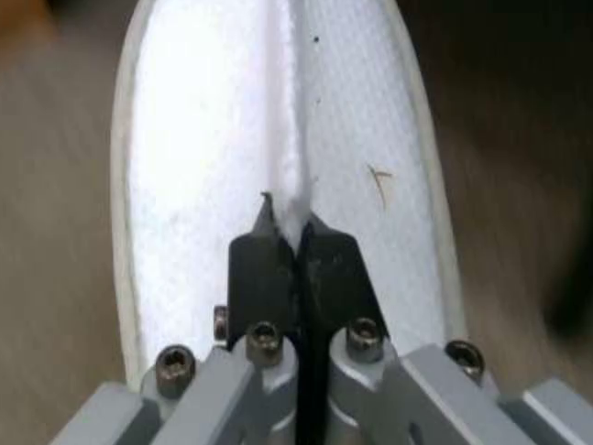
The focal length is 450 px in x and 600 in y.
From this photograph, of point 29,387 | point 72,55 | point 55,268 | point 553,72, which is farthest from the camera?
point 72,55

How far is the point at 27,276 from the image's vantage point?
41.2 centimetres

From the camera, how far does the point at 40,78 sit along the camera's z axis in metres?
0.62

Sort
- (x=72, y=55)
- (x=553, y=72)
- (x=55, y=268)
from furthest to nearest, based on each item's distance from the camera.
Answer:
(x=72, y=55)
(x=553, y=72)
(x=55, y=268)

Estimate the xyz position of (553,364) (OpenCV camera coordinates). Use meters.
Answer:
(0.185, 0.078, 0.346)

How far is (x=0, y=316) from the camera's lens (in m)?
0.39

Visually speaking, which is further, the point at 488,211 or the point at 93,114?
the point at 93,114

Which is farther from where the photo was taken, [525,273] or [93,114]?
[93,114]

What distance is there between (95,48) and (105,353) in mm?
437

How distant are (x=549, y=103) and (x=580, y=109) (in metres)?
0.03

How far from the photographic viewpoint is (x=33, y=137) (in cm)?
53.7

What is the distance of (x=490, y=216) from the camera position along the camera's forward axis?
1.404 ft

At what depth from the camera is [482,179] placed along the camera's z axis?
1.489ft

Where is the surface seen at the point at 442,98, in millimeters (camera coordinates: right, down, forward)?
(157, -102, 509)

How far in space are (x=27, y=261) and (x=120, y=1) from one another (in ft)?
1.45

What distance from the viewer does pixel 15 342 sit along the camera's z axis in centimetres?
36.8

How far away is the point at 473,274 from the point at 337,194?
0.893 feet

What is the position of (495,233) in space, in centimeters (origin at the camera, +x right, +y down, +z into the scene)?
(17.4, 0.8, 41.7)

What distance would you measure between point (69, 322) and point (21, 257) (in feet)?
0.32

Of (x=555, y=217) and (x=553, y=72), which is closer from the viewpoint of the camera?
(x=555, y=217)

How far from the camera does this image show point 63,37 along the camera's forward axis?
68.4 cm

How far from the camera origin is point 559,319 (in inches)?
14.25

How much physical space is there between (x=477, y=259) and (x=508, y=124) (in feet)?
0.47
